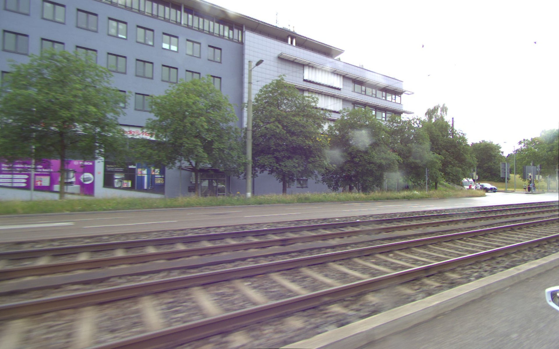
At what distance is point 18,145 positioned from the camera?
1644 cm

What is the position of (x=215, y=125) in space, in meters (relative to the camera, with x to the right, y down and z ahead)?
(-5.01, -3.73, 21.69)

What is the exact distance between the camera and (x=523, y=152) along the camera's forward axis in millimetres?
79305

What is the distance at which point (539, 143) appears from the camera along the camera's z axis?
78.0 meters

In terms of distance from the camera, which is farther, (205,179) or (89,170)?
(205,179)

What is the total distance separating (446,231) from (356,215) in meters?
3.94

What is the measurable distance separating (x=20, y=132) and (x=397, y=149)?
3430 centimetres

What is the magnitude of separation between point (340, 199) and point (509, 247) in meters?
18.3

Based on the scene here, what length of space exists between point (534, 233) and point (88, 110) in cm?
2114

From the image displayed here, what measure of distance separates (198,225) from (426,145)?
111 feet

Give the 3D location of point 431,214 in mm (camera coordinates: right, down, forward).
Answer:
(6898, 1684, 13211)

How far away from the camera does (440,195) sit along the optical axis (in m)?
33.5

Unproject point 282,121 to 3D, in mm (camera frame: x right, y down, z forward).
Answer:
(91, -4641, 24948)

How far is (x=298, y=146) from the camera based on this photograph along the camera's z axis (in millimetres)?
25918

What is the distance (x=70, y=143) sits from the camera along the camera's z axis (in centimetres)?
1859

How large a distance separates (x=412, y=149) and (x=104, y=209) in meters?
31.9

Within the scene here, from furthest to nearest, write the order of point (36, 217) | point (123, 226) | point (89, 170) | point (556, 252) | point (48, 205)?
point (89, 170) > point (48, 205) > point (36, 217) > point (123, 226) > point (556, 252)

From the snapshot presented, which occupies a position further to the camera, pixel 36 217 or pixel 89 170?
pixel 89 170

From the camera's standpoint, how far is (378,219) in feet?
37.3

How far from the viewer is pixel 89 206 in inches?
614

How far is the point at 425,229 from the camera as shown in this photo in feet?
28.3

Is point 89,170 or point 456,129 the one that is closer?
point 89,170

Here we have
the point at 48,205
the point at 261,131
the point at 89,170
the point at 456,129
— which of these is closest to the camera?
the point at 48,205
